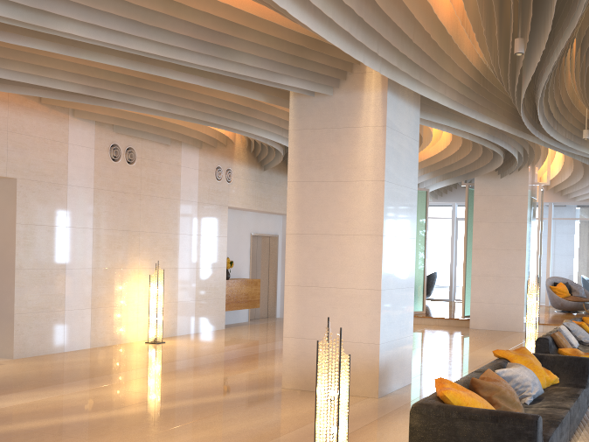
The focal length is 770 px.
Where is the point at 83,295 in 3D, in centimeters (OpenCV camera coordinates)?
(-339, 120, 1261)

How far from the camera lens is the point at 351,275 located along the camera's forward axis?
29.5 ft

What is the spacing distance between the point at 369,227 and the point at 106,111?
5622 millimetres

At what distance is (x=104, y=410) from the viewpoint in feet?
25.8

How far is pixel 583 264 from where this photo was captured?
2407cm

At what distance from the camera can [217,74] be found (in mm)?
9049

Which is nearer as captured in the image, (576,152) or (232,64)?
(232,64)

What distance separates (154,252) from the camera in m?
14.3

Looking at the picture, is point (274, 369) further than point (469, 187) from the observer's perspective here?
No

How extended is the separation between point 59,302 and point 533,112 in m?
7.67

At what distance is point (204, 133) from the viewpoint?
15.2 metres

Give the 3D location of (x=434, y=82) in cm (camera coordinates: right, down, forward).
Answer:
(163, -159, 902)

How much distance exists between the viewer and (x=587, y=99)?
10163 millimetres

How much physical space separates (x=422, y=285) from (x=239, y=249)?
16.1 ft

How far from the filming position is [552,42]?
7.29 metres

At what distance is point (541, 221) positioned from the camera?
60.1 feet

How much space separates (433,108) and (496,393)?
5.32m

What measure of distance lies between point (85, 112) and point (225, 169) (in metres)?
4.39

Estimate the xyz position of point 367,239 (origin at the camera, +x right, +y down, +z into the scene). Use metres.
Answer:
(0.84, 0.21, 8.93)

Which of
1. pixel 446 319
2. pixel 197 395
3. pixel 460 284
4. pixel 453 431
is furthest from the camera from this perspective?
pixel 460 284

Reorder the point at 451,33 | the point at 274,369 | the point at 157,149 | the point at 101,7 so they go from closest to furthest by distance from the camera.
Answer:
the point at 101,7 → the point at 451,33 → the point at 274,369 → the point at 157,149

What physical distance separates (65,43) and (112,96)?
7.44ft
